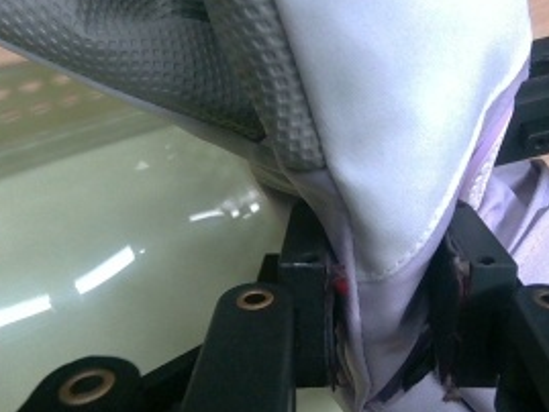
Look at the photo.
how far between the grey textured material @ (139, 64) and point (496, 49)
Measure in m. 0.071 metres
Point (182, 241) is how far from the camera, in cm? 26.0 centimetres
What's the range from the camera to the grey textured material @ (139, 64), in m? 0.098 metres
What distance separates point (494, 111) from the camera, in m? 0.080 metres
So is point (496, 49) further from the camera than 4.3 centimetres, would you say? yes
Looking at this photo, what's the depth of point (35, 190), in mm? 256 millimetres
